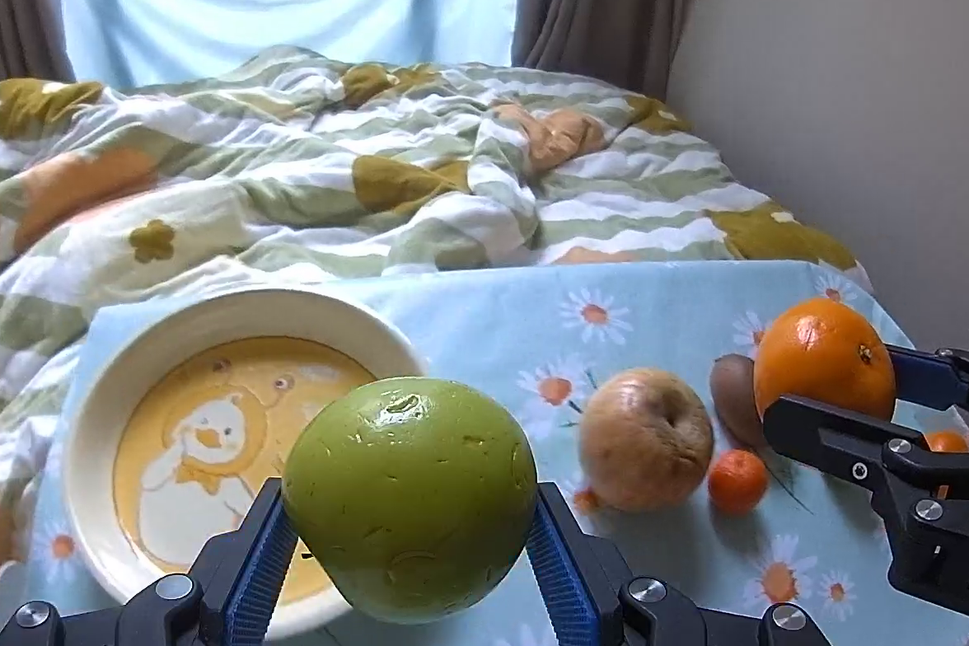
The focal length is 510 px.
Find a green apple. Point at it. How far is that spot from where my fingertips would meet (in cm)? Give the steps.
Where the fingertips would meet: at (411, 492), depth ≈ 13.1 cm
Green apple: at (409, 483), depth ≈ 8.9 cm
Forward = object depth − fingertip depth = 8.9 − 13.1 = -4.2 cm
Right of the fingertips ≈ 0.0 cm
Down from the fingertips ≈ -1.3 cm
Straight-line distance = √(forward² + right² + down²) = √((-4.2)² + 0.0² + (-1.3)²) = 4.4 cm
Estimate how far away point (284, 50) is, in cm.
107.4
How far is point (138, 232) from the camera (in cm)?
61.0
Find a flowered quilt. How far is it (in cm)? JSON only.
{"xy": [569, 189], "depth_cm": 79.6}
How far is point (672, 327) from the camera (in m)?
0.33
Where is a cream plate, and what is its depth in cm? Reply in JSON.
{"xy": [240, 315], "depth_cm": 29.4}
